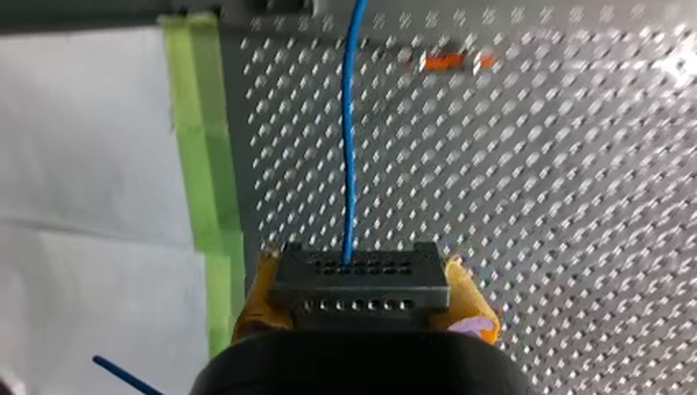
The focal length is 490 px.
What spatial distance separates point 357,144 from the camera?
41.1 centimetres

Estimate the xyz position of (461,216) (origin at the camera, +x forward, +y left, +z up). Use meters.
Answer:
(0.414, -0.092, -0.004)

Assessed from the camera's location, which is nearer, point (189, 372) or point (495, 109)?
point (495, 109)

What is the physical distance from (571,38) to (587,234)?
150 millimetres

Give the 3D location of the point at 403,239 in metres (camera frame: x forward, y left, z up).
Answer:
(0.429, -0.046, -0.024)

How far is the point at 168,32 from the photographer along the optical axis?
1.371 ft

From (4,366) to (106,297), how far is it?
234 mm

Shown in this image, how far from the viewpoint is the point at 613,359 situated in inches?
16.58

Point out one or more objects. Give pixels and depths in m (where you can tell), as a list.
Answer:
- black connector (359,270): 0.122 m
- blue cable (349,130)

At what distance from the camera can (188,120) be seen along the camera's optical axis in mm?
440

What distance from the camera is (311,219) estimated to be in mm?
444

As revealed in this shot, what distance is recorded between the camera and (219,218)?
1.524 feet

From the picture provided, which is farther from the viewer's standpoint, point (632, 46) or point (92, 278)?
point (92, 278)

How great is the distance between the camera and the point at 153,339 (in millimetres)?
543

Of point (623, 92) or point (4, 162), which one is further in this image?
point (4, 162)

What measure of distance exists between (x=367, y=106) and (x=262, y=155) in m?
0.104

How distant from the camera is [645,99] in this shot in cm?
35.4

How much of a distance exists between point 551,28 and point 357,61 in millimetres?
143
